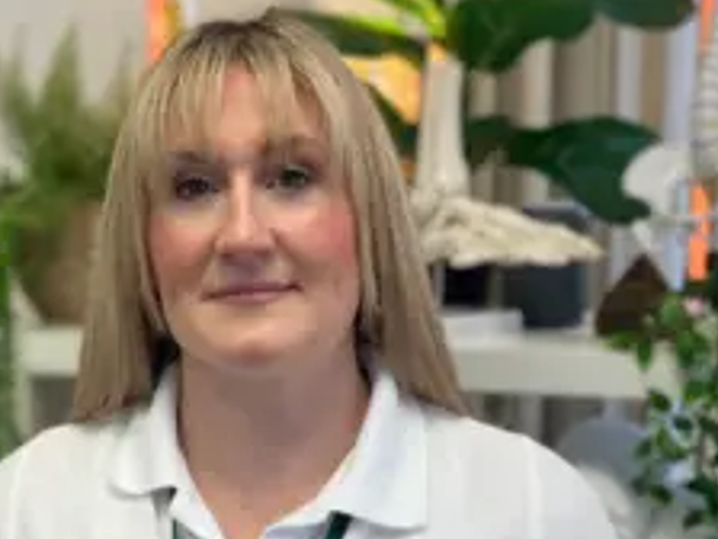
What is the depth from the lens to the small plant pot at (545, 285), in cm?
182.4
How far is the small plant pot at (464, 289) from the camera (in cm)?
184.5
